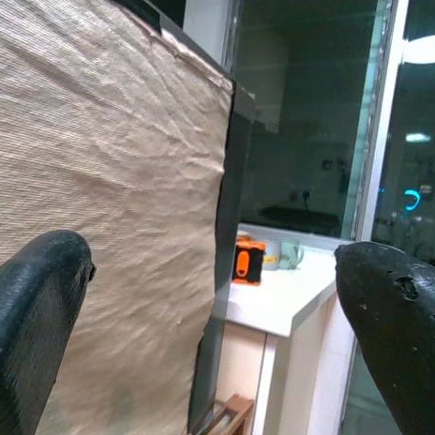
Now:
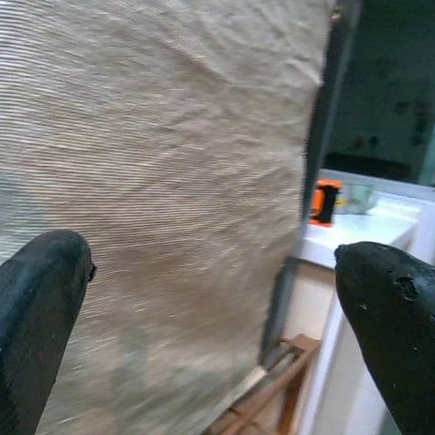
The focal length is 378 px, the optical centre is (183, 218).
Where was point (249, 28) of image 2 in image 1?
[145, 142]
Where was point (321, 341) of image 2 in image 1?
[254, 401]
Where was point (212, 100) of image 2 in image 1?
[112, 205]
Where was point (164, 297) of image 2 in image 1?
[73, 386]
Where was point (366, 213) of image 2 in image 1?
[296, 267]
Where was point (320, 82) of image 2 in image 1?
[222, 170]
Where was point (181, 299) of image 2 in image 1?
[92, 384]
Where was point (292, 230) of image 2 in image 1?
[207, 302]
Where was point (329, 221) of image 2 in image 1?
[259, 279]
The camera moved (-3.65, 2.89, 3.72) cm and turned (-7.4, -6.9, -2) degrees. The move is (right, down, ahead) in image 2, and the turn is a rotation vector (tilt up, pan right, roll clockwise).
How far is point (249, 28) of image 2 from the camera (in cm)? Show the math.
In image 1: (145, 142)
Lens distortion: small
With the camera's turn undone = (145, 142) rotated by (7.4, 6.9, 2) degrees = (194, 89)
Disparity in y = 89 − 28 = 61 px
Pixels from centre = 89 − 218 = -129 px
Depth = (focal length × move down − pixels from centre × move ahead) ÷ disparity = (378 × 2.89 − (-129) × 3.72) ÷ 61 = (1092.42 − (-479.88)) ÷ 61 = 1572.3 ÷ 61 = 25.8 cm
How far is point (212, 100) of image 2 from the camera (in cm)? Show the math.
In image 1: (112, 205)
Lens distortion: small
With the camera's turn undone = (112, 205) rotated by (7.4, 6.9, 2) degrees = (159, 154)
Disparity in y = 154 − 100 = 54 px
Pixels from centre = 154 − 218 = -64 px
Depth = (focal length × move down − pixels from centre × move ahead) ÷ disparity = (378 × 2.89 − (-64) × 3.72) ÷ 54 = (1092.42 − (-238.08)) ÷ 54 = 1330.5 ÷ 54 = 24.6 cm
